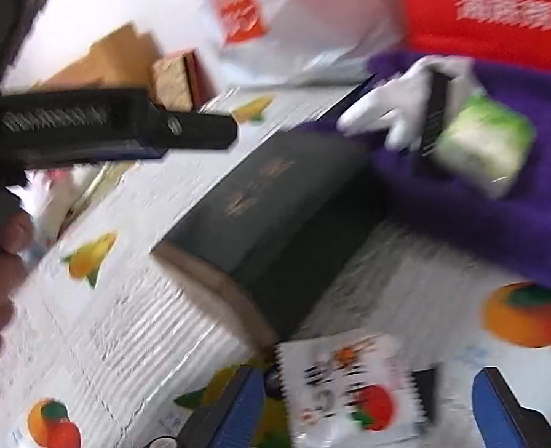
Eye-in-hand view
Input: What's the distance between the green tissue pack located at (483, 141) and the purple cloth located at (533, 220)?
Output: 7.4 cm
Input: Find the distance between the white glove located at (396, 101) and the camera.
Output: 26.8 cm
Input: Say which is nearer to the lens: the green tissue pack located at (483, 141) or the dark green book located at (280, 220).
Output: the dark green book
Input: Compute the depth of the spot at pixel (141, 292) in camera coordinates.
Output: 28.3 cm
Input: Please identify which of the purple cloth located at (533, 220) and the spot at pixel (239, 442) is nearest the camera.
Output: the spot at pixel (239, 442)
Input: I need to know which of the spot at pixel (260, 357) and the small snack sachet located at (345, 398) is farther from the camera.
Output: the spot at pixel (260, 357)
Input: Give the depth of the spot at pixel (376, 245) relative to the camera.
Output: 23.4 cm
